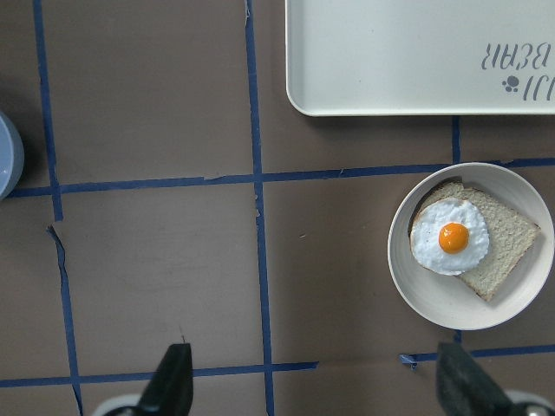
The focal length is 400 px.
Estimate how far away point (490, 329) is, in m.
0.51
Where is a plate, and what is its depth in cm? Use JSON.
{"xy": [440, 298], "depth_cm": 49.4}
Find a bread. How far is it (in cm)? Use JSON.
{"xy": [513, 233], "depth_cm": 47.3}
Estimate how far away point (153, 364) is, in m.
0.50
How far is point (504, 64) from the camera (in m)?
0.48
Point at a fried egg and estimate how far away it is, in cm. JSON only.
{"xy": [449, 237], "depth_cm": 45.7}
